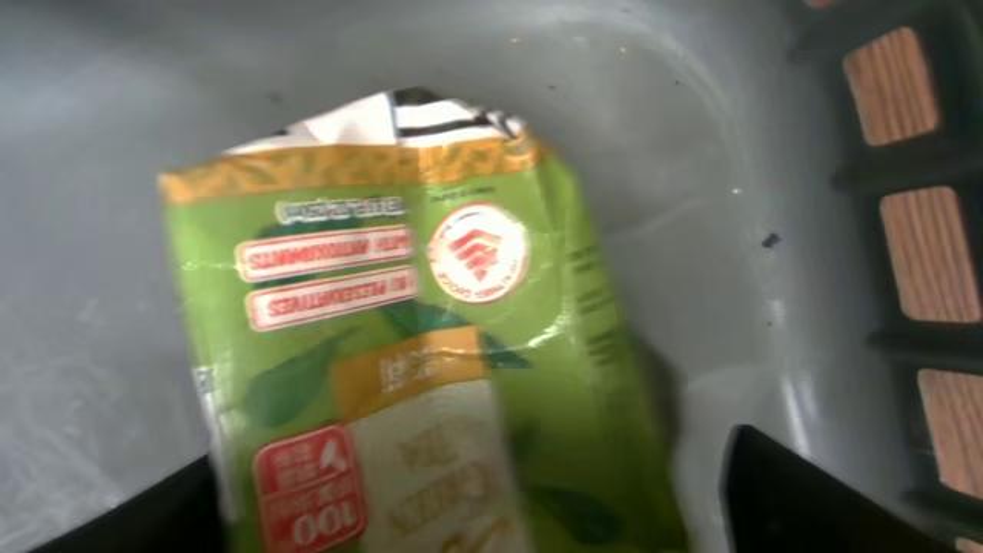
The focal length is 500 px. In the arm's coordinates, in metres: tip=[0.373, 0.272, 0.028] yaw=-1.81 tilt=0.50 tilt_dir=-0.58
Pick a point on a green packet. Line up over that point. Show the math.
Green packet: pixel (421, 383)
Going straight down, the gripper lands at: (477, 433)
Error right in the image ≈ -0.014 m
Error up in the image ≈ 0.019 m
Image right, in the arm's axes = (cos(yaw), sin(yaw)) = (cos(-1.81), sin(-1.81)) = (-0.237, -0.972)
Image up, in the arm's axes = (-sin(yaw), cos(yaw)) = (0.972, -0.237)
Move = error right × image right + error up × image up = -0.014 × (-0.237, -0.972) + 0.019 × (0.972, -0.237) = (0.022, 0.009) m
Target = tip + move = (0.373, 0.272) + (0.022, 0.009) = (0.395, 0.281) m
Length of the move = √(0.022² + 0.009²) = 0.024 m
Lined up before moving (within 0.02 m)? 0.024 ≥ 0.02, so no
